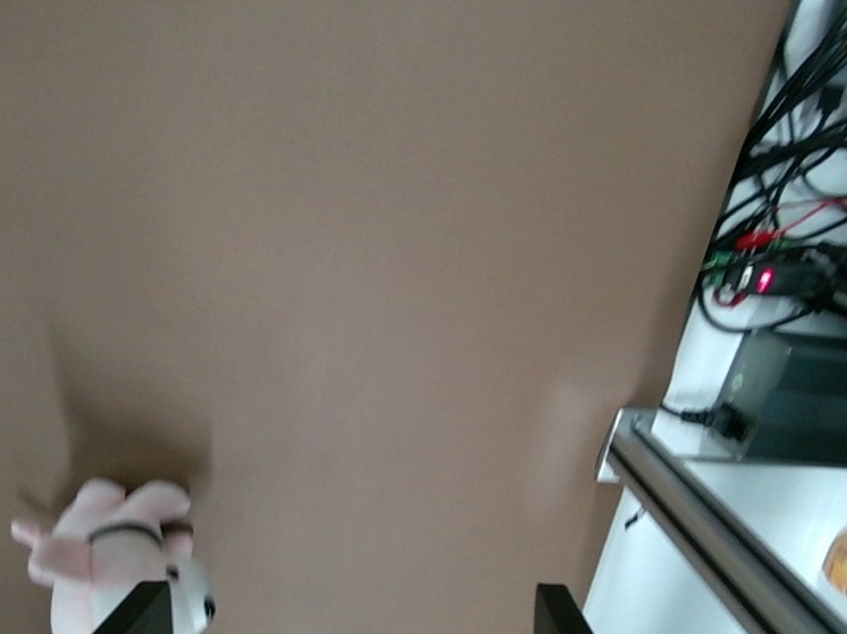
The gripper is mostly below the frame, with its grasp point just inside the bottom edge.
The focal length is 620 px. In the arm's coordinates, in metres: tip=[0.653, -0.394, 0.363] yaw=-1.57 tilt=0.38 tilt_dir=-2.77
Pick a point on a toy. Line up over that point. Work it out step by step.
Toy: at (113, 539)
Where the gripper would land: (311, 273)
Gap right in the image ≈ -0.159 m
Gap up in the image ≈ -0.160 m
Image right, in the arm's axes = (cos(yaw), sin(yaw)) = (cos(-1.57), sin(-1.57)) = (0.001, -1.000)
Image up, in the arm's axes = (-sin(yaw), cos(yaw)) = (1.000, 0.001)
Move = gap right × image right + gap up × image up = -0.159 × (0.001, -1.000) + (-0.160) × (1.000, 0.001) = (-0.160, 0.159) m
Goal = tip + move = (0.653, -0.394) + (-0.160, 0.159) = (0.493, -0.235) m
Length of the move = √((-0.160)² + 0.159²) = 0.226 m
Lined up before moving (within 0.02 m)? 0.226 ≥ 0.02, so no
